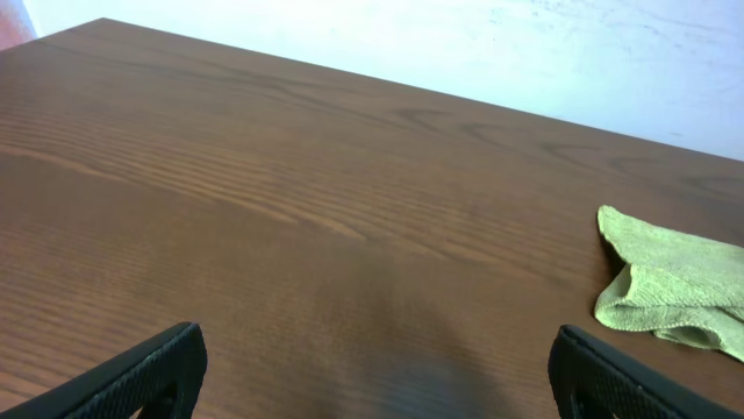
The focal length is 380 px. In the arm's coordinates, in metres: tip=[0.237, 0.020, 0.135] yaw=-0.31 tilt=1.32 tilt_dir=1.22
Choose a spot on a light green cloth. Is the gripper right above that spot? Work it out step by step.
Light green cloth: pixel (672, 296)
Where the gripper would land: below the picture
Error right in the picture: about 0.291 m
Error up in the picture: about 0.152 m
Picture right, in the arm's axes = (cos(yaw), sin(yaw)) = (cos(-0.31), sin(-0.31)) = (0.952, -0.305)
Picture up, in the arm's axes = (-sin(yaw), cos(yaw)) = (0.305, 0.952)
Move = error right * picture right + error up * picture up = 0.291 * (0.952, -0.305) + 0.152 * (0.305, 0.952) = (0.323, 0.056) m
New position = tip + move = (0.237, 0.020) + (0.323, 0.056) = (0.560, 0.076) m
Distance to move = sqrt(0.323^2 + 0.056^2) = 0.328 m
Lined up (within 0.02 m)? 0.328 >= 0.02, so no
